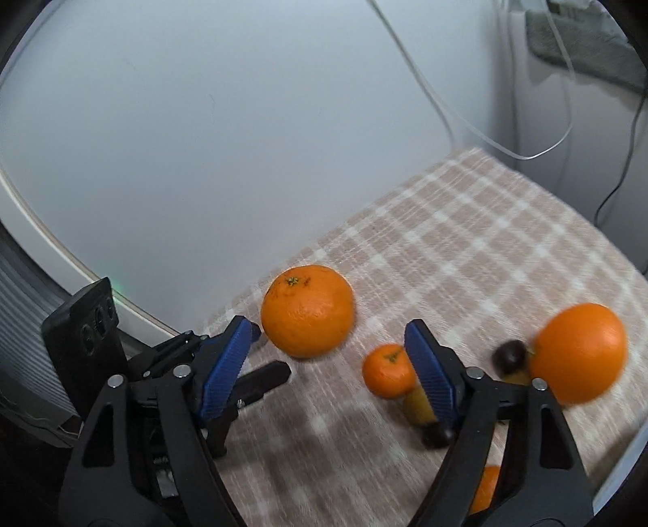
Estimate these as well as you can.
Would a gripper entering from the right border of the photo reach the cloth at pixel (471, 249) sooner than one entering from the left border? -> yes
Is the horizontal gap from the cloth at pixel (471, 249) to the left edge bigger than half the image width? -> yes
